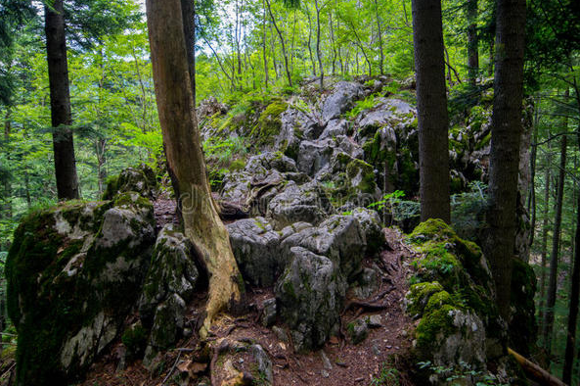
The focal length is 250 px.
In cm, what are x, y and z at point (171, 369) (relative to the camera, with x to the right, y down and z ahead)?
(-136, 203, 291)

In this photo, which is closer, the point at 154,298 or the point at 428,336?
the point at 428,336

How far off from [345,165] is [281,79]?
11760 millimetres

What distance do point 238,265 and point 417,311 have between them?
2679 millimetres

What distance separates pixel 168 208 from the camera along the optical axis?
540 centimetres

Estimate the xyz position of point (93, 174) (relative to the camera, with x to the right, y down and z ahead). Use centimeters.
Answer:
(-1464, -136, 1890)

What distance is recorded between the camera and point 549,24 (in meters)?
4.42

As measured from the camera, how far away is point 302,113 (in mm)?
10260

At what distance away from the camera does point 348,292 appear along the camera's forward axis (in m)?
3.83

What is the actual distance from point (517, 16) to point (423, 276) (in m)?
4.26

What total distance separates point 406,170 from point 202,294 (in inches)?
262

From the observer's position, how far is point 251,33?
15382 millimetres

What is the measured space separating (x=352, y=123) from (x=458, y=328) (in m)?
7.99

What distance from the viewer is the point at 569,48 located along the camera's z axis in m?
4.55

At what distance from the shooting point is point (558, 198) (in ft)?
31.9

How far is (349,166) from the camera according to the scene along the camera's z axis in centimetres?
760

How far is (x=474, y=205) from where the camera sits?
4548 millimetres

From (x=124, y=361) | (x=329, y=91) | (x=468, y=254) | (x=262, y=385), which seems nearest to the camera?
(x=262, y=385)

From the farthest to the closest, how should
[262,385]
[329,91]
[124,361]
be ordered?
[329,91] → [124,361] → [262,385]

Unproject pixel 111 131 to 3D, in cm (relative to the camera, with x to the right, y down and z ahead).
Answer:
(-763, -263, 1087)

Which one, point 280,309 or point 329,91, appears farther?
point 329,91

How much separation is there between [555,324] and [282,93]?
930 inches
